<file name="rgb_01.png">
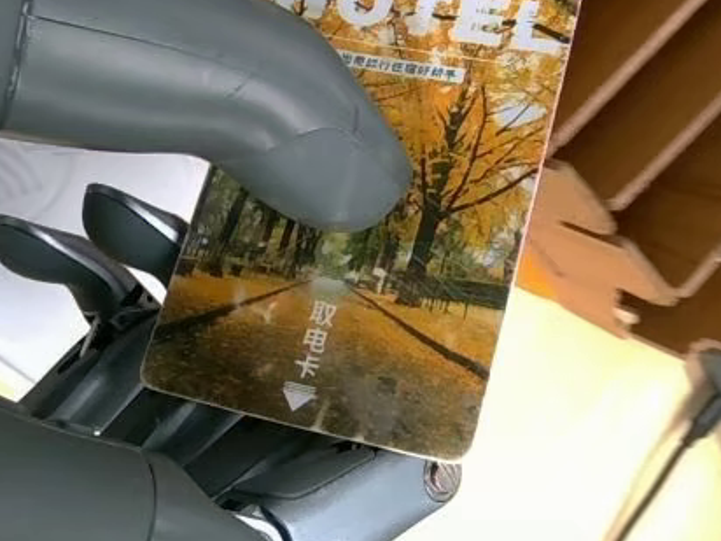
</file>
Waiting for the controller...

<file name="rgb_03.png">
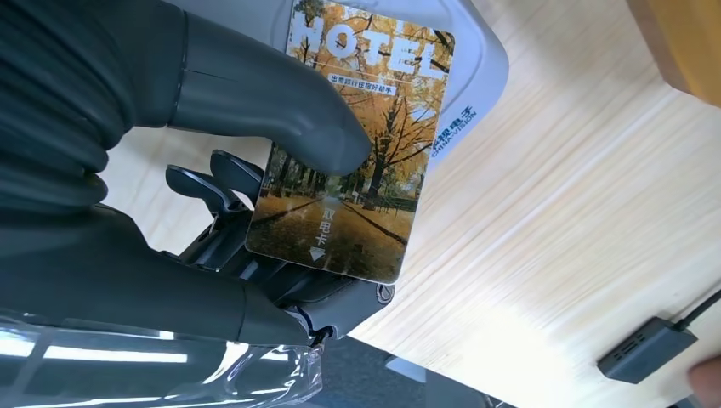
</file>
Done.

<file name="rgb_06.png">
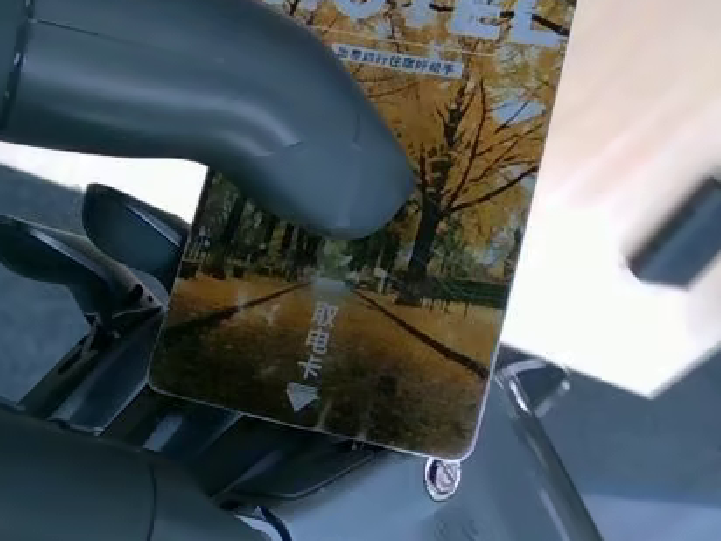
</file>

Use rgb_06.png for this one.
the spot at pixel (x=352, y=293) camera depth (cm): 12.3
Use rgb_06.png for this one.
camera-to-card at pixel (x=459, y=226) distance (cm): 12.2
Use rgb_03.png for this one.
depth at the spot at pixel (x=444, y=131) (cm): 15.5
